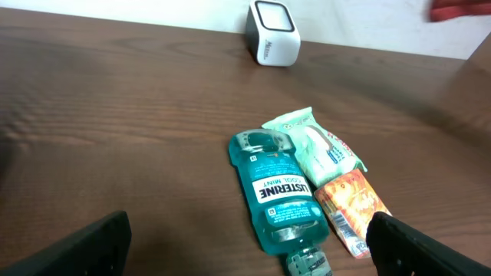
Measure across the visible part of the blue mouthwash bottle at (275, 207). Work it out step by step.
Physical size ≈ 6.1 cm
Endpoints: (251, 216), (312, 194)
Size in pixels = √((312 - 251)² + (216 - 194)²) = 65 px
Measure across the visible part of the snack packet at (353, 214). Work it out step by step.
Physical size ≈ 5.2 cm
Endpoints: (335, 228), (378, 197)
Size in pixels = √((378 - 335)² + (228 - 197)²) = 53 px
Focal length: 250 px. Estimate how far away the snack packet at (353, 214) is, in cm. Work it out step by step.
Distance from the camera = focal length · physical size / size in pixels = 250 · 5.2 / 53 = 24.5 cm
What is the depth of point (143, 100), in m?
0.340
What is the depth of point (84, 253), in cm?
7.4
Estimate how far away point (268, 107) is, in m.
0.391
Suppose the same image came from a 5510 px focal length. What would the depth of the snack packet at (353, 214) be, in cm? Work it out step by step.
Distance from the camera = focal length · physical size / size in pixels = 5510 · 5.2 / 53 = 540.6 cm
